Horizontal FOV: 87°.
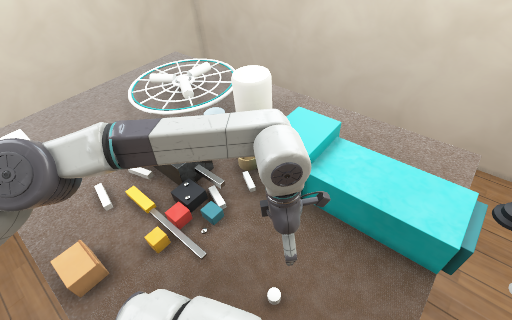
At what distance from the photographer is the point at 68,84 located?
231.3 cm

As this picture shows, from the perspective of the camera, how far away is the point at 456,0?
152.5cm

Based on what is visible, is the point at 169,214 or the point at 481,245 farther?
the point at 481,245

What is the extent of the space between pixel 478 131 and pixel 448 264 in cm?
154.8

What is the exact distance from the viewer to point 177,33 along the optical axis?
289.4cm

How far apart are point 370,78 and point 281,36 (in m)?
0.870

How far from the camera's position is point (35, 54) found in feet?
6.769

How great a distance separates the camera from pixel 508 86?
5.216 ft

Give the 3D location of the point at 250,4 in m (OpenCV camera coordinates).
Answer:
(-0.050, -1.402, 2.441)

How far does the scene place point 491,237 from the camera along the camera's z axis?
5.222 feet

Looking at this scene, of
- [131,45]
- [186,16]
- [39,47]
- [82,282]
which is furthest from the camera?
[186,16]

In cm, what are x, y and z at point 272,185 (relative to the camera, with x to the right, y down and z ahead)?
(2.4, 3.7, 39.4)

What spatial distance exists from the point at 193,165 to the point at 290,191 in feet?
2.165

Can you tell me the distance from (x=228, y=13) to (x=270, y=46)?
56.1 cm

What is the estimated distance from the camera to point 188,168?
99.3 centimetres

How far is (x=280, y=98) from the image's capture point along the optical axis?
1.463 metres

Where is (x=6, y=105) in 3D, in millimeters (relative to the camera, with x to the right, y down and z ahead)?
(-1894, -414, 2056)

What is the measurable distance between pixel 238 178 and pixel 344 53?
159.6 cm

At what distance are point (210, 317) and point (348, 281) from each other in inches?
24.66

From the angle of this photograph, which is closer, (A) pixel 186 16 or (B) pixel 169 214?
(B) pixel 169 214

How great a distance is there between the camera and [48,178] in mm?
371

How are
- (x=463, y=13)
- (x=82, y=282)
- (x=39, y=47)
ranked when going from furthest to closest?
1. (x=39, y=47)
2. (x=463, y=13)
3. (x=82, y=282)

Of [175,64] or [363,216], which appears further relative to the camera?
[175,64]
